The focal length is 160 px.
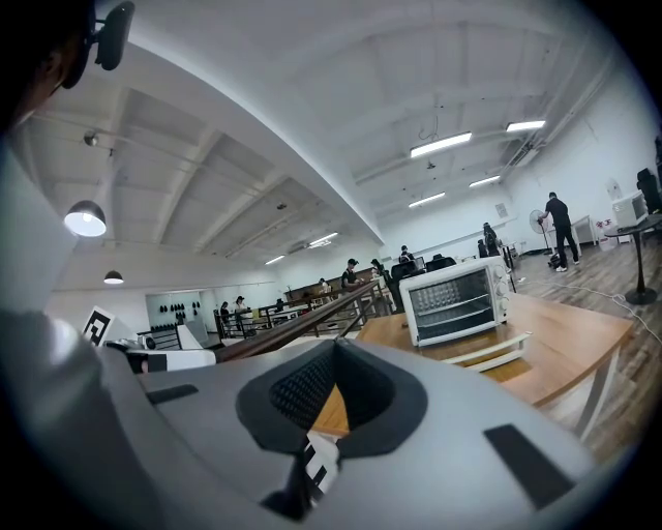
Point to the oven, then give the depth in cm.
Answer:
(454, 300), 66.6 cm

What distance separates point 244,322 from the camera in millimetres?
4259

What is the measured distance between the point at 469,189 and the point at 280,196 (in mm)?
5971

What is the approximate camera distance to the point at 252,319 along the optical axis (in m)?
4.071

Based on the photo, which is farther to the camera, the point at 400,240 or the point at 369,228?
the point at 400,240

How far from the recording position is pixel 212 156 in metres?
1.975

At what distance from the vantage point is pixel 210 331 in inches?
190.08

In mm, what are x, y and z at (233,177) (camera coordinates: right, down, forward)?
(-2069, -1741, 2619)

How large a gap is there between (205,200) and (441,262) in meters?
4.585

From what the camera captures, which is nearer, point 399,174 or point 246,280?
point 399,174

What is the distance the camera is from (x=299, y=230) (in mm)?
5437

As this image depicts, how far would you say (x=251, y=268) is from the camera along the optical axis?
6.095 metres

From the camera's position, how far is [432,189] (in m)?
4.252

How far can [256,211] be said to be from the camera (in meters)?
3.756

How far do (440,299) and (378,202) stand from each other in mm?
4768

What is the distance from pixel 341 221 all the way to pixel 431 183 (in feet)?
10.675

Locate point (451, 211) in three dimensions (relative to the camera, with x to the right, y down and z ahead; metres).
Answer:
(3.950, -1.751, 4.468)

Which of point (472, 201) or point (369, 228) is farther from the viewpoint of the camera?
point (472, 201)
